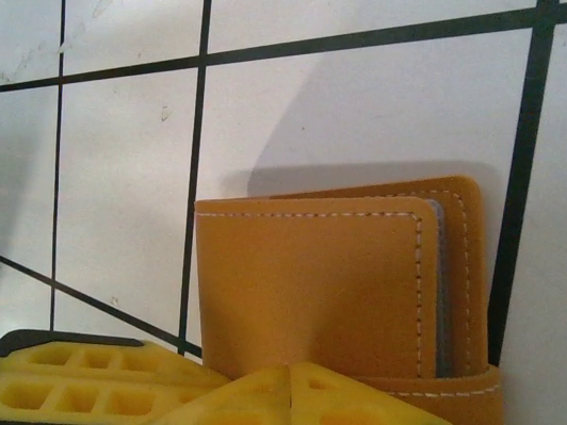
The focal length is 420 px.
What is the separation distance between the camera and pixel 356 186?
0.351 ft

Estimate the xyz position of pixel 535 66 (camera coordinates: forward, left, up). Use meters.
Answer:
(0.086, -0.051, 0.029)

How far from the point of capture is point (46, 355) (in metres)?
0.114

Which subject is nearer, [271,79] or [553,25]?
[553,25]

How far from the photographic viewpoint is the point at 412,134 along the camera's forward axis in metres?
0.101

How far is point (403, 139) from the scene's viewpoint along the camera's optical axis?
102 mm

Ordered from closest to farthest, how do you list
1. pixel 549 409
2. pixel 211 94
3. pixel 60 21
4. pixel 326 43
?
pixel 549 409 → pixel 326 43 → pixel 211 94 → pixel 60 21

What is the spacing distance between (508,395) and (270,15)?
117 millimetres

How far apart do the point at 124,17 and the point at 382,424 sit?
0.568ft

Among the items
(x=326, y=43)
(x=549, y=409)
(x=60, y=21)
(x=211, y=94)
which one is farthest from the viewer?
(x=60, y=21)

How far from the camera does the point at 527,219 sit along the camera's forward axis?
87 mm

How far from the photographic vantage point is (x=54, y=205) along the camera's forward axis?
0.682 feet

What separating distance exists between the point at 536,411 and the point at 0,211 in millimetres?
279

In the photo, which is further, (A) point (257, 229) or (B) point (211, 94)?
(B) point (211, 94)

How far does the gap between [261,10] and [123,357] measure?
0.110 meters

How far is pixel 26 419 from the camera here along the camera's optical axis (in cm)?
8.5

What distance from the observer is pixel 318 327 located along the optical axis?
94 millimetres

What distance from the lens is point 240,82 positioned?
13.4 centimetres

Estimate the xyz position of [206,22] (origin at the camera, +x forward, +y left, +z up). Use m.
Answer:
(0.143, 0.026, 0.063)

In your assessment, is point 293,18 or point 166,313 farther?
point 166,313

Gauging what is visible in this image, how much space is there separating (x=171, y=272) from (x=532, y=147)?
0.120 meters

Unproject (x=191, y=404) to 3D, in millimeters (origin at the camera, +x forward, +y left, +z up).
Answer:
(71, 16, -33)

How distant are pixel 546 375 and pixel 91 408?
0.101m
